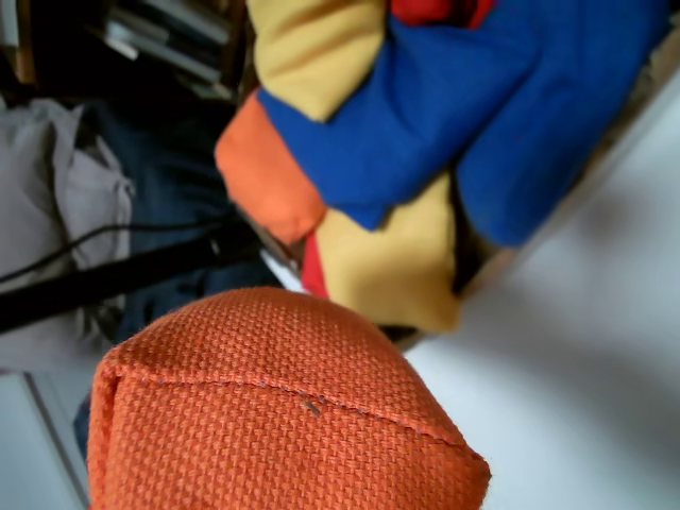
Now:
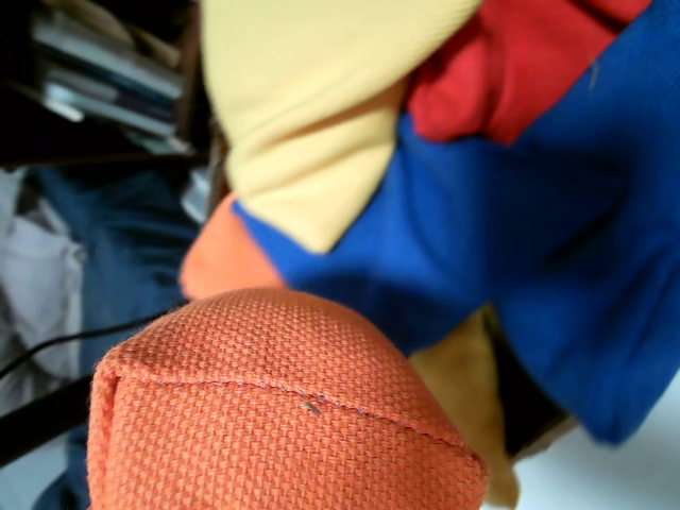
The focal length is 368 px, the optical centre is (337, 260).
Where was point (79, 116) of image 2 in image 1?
[134, 54]
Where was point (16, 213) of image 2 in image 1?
[75, 146]
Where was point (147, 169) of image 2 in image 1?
[193, 114]
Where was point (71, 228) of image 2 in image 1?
[123, 165]
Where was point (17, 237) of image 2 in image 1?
[76, 169]
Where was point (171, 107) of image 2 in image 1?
[218, 53]
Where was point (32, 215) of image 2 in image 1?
[89, 150]
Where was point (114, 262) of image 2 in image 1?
[159, 197]
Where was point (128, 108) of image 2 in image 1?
[179, 51]
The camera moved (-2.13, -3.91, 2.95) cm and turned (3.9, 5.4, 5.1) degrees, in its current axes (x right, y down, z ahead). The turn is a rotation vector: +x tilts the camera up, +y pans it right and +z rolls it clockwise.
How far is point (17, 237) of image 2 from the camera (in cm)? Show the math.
Same point in image 1: (76, 169)
Lens distortion: small
Without the rotation = (76, 169) rotated by (-3.9, -5.4, -5.1) degrees = (17, 216)
Shift in y = 216 − 237 = -21 px
Pixels from centre = 216 − 260 = -44 px
Depth = (focal length × move down − pixels from centre × move ahead) ÷ shift = (368 × (-3.91) − (-44) × 2.95) ÷ (-21) = (-1438.88 − (-129.8)) ÷ (-21) = -1309.08 ÷ (-21) = 62.3 cm
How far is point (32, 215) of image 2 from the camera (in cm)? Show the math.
Same point in image 1: (89, 150)
Lens distortion: small
Without the rotation = (89, 150) rotated by (-3.9, -5.4, -5.1) degrees = (31, 195)
Shift in y = 195 − 215 = -20 px
Pixels from centre = 195 − 260 = -65 px
Depth = (focal length × move down − pixels from centre × move ahead) ÷ shift = (368 × (-3.91) − (-65) × 2.95) ÷ (-20) = (-1438.88 − (-191.75)) ÷ (-20) = -1247.13 ÷ (-20) = 62.4 cm
